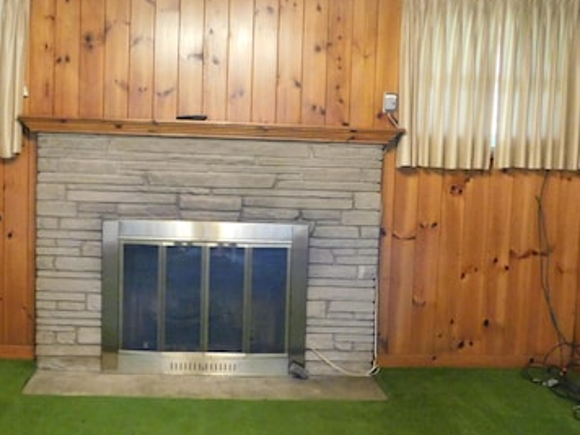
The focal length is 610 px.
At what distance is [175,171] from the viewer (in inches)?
128

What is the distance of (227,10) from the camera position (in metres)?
3.31

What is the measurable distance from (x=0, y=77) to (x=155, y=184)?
1022 millimetres

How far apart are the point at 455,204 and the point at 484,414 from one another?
45.0 inches

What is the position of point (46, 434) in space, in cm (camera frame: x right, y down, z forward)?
(-104, 93, 253)

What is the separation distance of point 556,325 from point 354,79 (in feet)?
6.00

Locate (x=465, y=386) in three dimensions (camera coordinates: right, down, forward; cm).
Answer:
(91, 89, 339)

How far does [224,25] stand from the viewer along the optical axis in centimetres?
331

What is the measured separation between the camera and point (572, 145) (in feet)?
11.7

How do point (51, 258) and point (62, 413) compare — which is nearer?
point (62, 413)

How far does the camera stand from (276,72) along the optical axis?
11.1 feet

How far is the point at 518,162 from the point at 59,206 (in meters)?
2.55

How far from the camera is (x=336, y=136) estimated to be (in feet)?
10.9

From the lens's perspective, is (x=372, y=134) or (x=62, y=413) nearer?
(x=62, y=413)

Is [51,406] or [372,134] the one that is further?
[372,134]

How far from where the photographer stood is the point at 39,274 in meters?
3.22

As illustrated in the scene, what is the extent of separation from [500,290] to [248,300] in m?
1.46

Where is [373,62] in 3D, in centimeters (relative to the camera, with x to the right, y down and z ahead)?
(46, -87, 345)

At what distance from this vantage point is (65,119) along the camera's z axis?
3.09m

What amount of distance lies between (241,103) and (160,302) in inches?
46.6

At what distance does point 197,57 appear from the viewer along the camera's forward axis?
3303 millimetres
